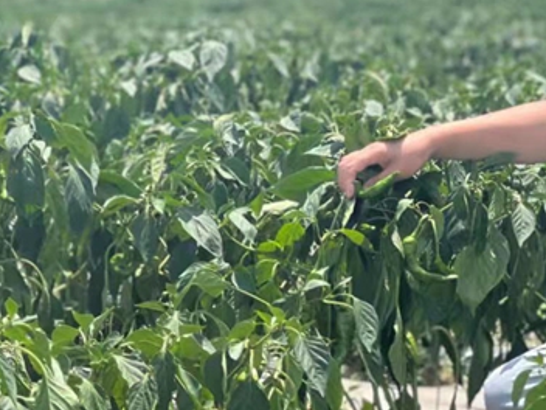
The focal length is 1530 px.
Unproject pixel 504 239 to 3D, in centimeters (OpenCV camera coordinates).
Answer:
(47, 7, 315)

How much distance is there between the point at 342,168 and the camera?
3.26m

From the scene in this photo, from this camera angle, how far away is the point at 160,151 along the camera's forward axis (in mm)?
3547

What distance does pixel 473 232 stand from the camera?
10.4 ft

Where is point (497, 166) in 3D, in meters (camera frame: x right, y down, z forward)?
(0.50, -0.09, 3.45)

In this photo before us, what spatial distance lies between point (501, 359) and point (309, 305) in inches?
45.0

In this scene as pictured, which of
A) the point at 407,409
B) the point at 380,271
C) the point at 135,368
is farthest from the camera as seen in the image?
the point at 407,409

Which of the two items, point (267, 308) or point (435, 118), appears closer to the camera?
point (267, 308)

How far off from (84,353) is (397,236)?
806mm

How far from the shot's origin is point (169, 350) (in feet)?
8.40

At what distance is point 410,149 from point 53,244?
826 millimetres

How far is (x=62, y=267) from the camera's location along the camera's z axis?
354 centimetres

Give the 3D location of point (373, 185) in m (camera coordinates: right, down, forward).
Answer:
(0.21, -0.04, 3.26)

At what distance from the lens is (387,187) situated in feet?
10.9

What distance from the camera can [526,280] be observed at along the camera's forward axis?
11.2 feet

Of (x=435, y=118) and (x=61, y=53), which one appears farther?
(x=61, y=53)

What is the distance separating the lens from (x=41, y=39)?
6.50 metres

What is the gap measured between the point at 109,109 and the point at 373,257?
5.08 ft

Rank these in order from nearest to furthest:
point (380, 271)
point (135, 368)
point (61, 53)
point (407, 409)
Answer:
point (135, 368)
point (380, 271)
point (407, 409)
point (61, 53)

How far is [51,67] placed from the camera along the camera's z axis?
210 inches

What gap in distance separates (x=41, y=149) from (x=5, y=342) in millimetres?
1020

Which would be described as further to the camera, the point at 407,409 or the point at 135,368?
the point at 407,409

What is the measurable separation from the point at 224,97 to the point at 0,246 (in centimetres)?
194
